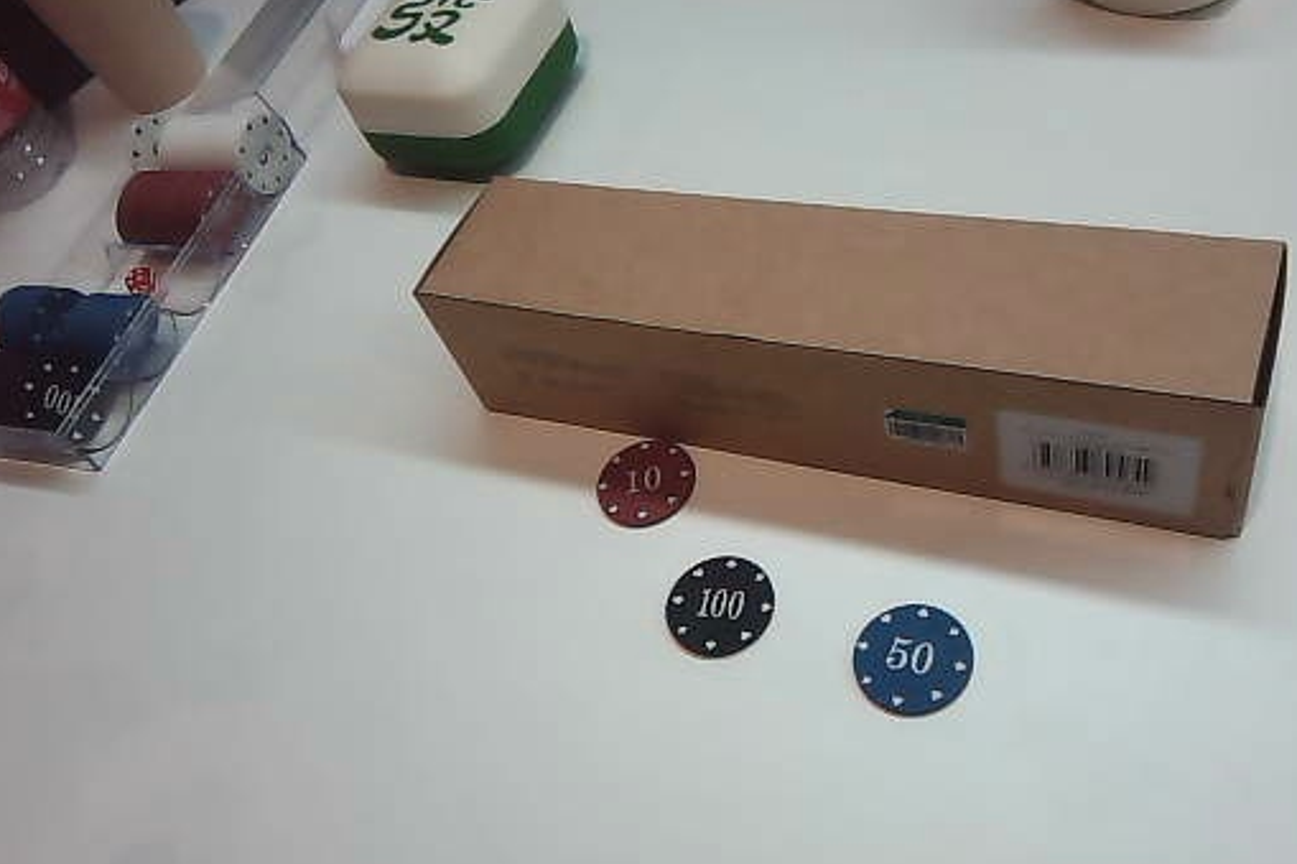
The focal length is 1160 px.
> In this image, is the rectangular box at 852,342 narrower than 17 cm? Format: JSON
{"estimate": true}
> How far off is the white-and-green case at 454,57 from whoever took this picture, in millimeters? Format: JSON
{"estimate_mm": 523}
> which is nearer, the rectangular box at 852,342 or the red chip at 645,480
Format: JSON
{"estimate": "rectangular box"}
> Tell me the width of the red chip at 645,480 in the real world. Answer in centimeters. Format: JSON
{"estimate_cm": 3.9}
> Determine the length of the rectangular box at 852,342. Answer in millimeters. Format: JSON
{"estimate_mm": 290}
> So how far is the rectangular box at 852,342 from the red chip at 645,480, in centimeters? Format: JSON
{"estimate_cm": 11.0}
